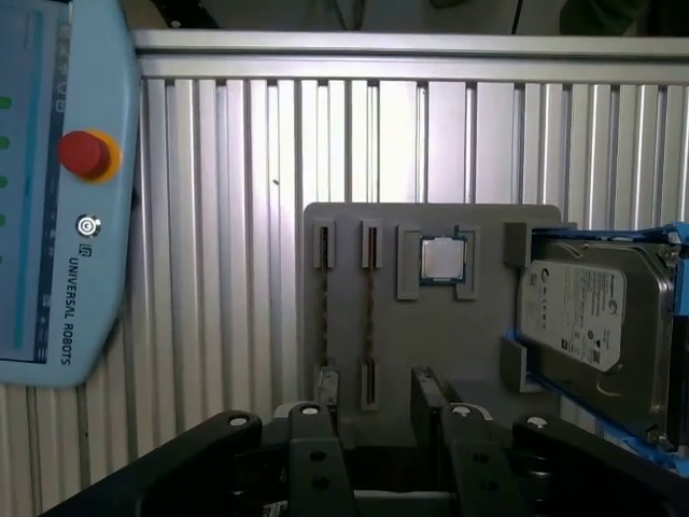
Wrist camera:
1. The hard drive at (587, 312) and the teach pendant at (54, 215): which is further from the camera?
The teach pendant.
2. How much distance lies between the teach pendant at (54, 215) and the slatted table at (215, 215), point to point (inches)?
4 inches.
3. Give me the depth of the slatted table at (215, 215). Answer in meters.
0.34 meters.
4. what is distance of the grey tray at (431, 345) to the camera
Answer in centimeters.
35 centimeters.
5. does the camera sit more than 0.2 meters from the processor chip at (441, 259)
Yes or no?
Yes.
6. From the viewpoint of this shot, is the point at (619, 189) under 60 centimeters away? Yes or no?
Yes.
